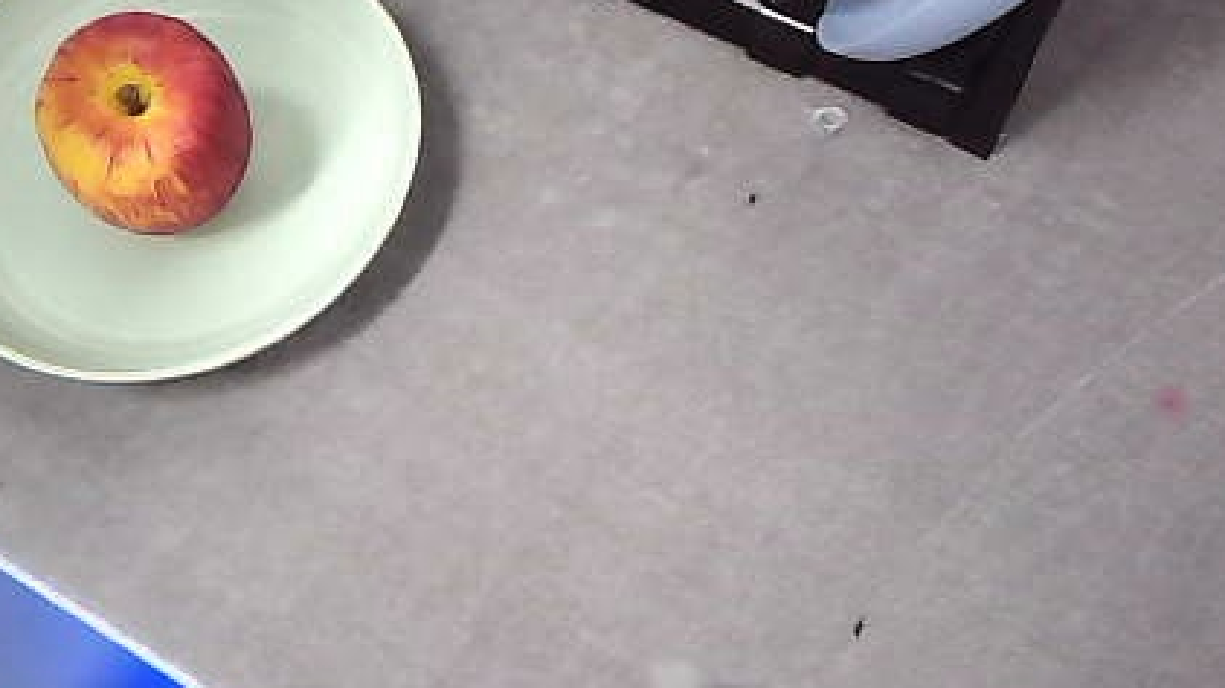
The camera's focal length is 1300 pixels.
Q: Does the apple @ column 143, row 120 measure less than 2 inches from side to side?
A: No
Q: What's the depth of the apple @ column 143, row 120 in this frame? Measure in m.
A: Approx. 0.440 metres
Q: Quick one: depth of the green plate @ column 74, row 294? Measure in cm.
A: Approx. 48.6 centimetres
